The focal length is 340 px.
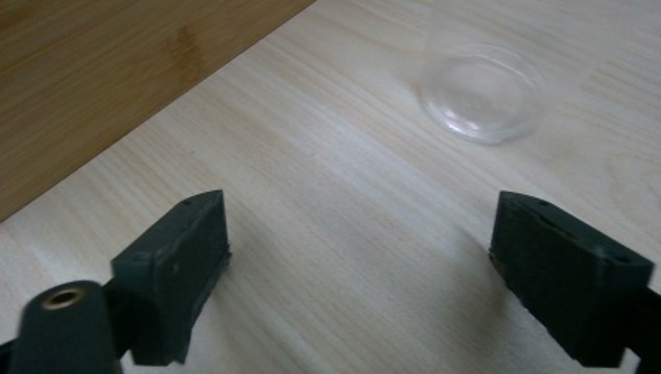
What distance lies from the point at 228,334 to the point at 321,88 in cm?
9.5

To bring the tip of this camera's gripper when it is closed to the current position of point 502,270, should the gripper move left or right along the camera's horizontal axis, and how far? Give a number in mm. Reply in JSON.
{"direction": "right", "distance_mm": 38}

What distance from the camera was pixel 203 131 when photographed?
0.126m

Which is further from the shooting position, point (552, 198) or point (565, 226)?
point (552, 198)

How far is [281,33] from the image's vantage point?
6.04 inches

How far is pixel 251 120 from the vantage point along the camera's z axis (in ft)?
0.422

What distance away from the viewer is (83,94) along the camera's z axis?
10.5 cm

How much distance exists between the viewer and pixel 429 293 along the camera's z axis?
9.8 centimetres

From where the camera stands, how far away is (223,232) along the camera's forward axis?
0.085 metres

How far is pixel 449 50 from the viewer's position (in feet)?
0.475

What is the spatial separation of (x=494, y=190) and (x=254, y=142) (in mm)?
86

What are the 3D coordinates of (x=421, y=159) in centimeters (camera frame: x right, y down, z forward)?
(3.3, -1.0, 12.0)

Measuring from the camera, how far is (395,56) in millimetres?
146

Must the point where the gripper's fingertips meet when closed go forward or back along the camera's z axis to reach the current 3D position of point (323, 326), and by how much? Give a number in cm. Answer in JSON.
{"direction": "back", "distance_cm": 1.9}

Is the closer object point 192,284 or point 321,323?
point 192,284

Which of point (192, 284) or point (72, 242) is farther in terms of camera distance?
point (72, 242)

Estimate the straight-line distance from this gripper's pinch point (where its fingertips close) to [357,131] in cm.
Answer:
3.0

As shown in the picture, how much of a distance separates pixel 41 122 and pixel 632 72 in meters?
0.219

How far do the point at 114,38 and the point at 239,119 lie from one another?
0.045 meters

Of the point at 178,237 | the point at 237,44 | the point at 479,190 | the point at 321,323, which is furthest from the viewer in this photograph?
the point at 237,44

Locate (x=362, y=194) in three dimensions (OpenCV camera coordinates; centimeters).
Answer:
(1.1, 0.3, 11.4)

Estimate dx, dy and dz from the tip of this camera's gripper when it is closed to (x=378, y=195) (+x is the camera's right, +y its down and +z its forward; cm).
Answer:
(0.7, -0.4, 0.1)

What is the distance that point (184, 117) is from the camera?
0.129 m

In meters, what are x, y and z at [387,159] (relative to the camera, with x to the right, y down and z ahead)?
(0.020, -0.009, 0.120)

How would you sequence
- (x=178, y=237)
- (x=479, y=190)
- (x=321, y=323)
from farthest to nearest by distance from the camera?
1. (x=479, y=190)
2. (x=321, y=323)
3. (x=178, y=237)

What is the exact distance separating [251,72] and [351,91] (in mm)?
43

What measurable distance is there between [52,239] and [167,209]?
0.117 ft
